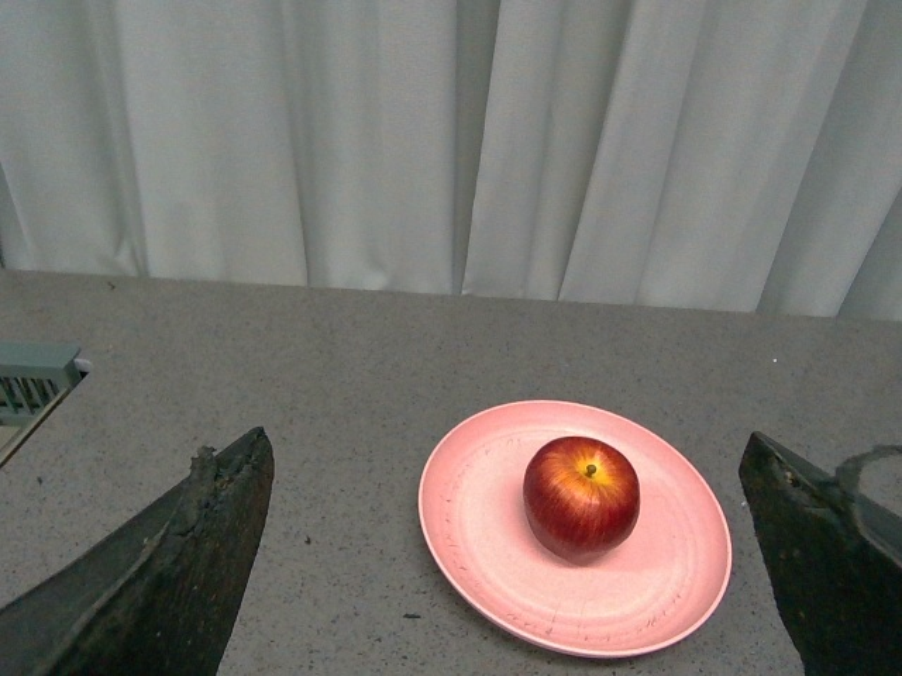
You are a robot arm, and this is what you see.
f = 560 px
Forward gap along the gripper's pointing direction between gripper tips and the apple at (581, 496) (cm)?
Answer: 18.8 cm more.
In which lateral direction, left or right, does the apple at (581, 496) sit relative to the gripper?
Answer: Confirmed: right.
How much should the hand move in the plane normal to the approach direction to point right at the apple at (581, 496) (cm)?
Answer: Move 7.5 cm right and 20.0 cm down.
